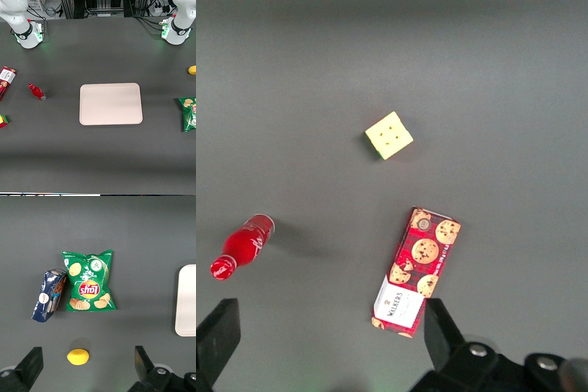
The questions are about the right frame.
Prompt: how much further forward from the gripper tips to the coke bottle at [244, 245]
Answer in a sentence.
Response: It's 12.2 inches.

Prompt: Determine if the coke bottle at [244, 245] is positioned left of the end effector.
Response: yes

